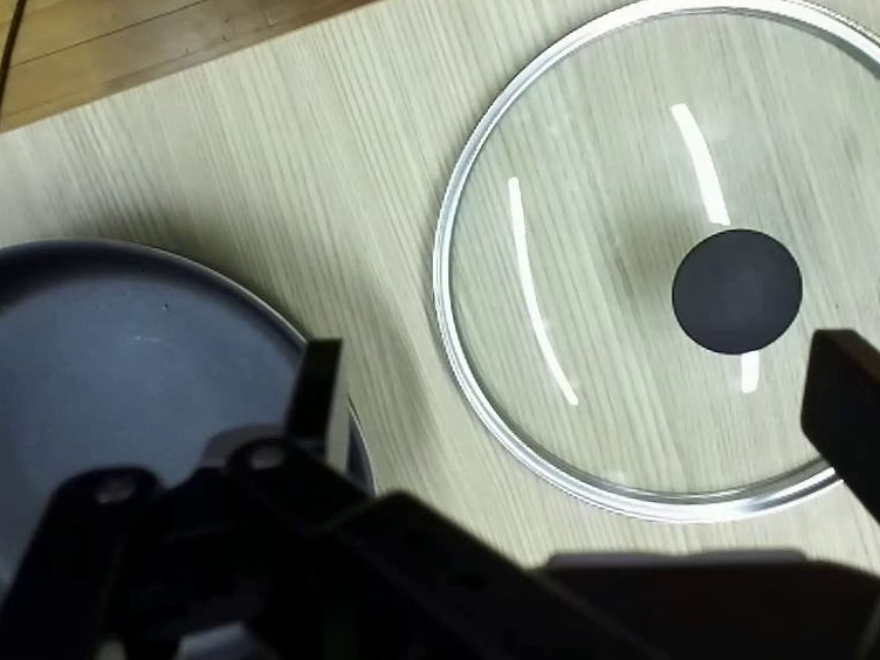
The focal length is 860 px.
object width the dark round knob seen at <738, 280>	5.6 cm.
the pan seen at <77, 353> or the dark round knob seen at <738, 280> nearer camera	The dark round knob.
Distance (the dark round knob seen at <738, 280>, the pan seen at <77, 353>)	34.0 cm.
